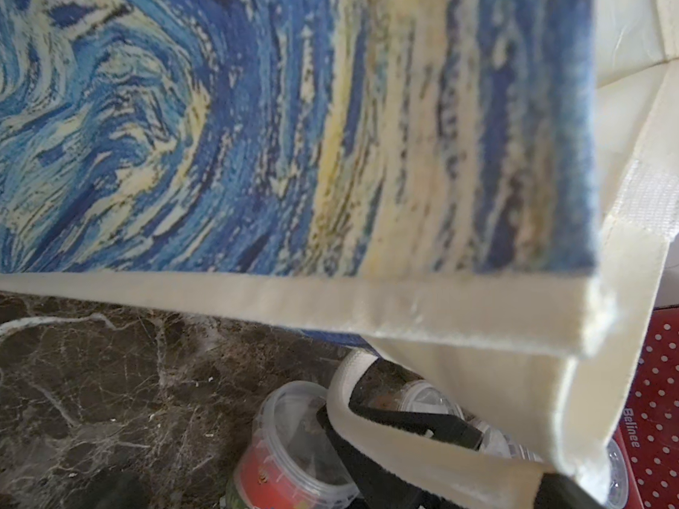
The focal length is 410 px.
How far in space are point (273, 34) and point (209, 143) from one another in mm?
32

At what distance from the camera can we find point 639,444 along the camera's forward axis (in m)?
0.487

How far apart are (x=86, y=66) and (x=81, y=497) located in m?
0.201

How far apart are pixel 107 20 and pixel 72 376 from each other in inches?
7.27

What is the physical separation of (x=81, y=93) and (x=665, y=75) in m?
0.298

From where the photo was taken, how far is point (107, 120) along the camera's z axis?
129mm

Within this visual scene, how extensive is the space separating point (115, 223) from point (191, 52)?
6.0 cm

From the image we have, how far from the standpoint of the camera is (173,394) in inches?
9.86

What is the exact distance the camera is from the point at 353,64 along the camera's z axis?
0.075 m

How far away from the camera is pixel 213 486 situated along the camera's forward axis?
24.8cm

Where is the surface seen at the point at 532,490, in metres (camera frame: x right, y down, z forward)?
(0.045, 0.051, 0.093)

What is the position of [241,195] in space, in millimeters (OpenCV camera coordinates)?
(-23, -13, 98)

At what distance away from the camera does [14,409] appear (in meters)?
0.205

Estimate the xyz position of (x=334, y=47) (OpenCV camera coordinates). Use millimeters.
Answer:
(-1, -36, 77)

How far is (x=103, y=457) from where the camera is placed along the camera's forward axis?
0.722 ft

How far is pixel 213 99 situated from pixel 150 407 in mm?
202

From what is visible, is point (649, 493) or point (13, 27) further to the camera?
point (649, 493)

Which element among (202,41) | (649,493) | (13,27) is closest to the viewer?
(202,41)

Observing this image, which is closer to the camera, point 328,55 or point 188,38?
point 328,55

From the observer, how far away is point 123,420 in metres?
0.231

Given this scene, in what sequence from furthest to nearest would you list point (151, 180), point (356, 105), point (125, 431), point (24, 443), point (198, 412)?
point (198, 412)
point (125, 431)
point (24, 443)
point (151, 180)
point (356, 105)

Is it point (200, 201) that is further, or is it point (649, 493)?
point (649, 493)

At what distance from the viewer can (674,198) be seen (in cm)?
20.4
